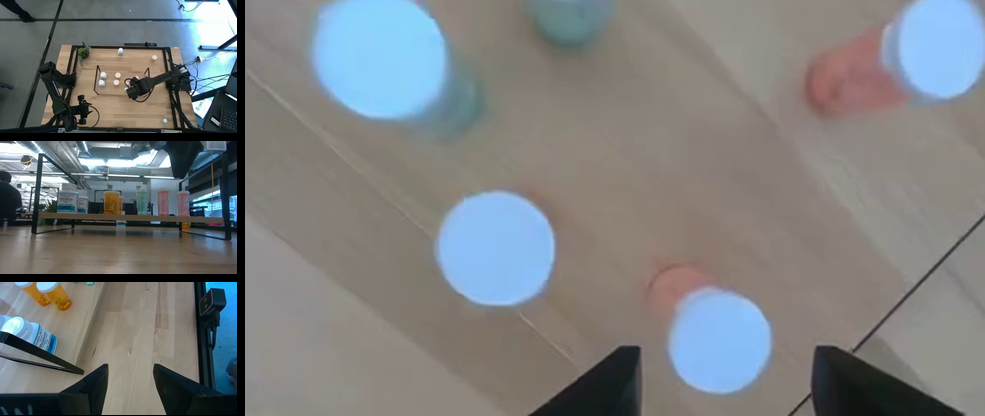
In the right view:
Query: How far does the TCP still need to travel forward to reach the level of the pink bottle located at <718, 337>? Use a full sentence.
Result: The approach-axis offset between the TCP and the pink bottle located at <718, 337> is 3.2 centimetres.
